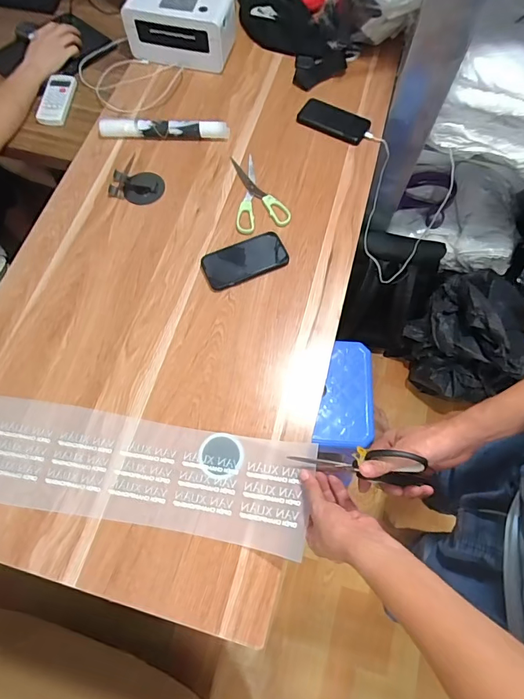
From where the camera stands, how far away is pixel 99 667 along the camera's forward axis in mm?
939

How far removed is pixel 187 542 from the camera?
57.1 centimetres

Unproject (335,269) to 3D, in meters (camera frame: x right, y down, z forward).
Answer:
(0.133, -0.144, 0.742)

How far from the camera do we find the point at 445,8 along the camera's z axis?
27.12 inches

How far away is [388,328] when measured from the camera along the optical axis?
1.321 m

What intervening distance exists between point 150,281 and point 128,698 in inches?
35.79

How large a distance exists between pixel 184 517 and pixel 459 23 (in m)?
0.934

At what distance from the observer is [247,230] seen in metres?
0.769

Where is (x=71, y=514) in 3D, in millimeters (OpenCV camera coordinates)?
(-275, 237, 590)

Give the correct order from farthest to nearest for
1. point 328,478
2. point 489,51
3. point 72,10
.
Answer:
1. point 72,10
2. point 489,51
3. point 328,478

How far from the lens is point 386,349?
144.3 cm

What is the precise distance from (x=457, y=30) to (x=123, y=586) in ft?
3.420

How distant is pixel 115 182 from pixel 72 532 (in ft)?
2.075

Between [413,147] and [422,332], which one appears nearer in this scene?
[413,147]

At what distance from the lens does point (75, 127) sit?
2.945 feet

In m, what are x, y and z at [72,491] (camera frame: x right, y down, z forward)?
(-0.279, 0.208, 0.602)

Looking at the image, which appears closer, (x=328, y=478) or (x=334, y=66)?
(x=328, y=478)

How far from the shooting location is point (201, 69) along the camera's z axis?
94.1cm

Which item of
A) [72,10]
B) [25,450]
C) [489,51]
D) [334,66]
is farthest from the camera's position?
[72,10]

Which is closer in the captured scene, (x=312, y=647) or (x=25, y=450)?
(x=25, y=450)

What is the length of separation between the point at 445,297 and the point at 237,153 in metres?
0.743

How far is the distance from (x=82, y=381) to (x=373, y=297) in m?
0.891

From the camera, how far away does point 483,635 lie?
32.7 centimetres
